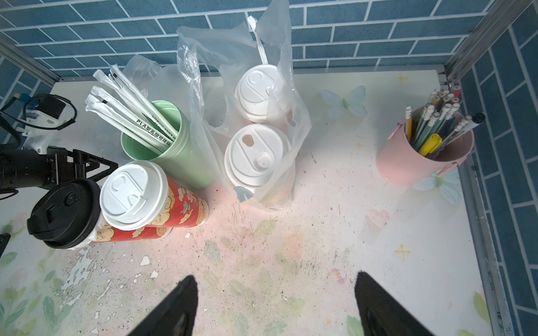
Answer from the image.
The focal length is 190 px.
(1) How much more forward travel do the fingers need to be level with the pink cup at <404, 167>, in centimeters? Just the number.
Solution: 23.5
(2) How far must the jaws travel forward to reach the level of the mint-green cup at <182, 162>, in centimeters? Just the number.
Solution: 23.7
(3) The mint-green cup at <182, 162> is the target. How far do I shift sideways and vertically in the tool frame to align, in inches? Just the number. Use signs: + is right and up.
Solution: [-6.2, -1.6]
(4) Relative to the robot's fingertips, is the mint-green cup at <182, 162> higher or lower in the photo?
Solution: higher
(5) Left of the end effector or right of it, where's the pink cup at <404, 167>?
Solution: right
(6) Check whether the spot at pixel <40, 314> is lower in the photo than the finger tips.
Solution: yes
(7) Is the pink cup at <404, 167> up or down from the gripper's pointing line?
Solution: down
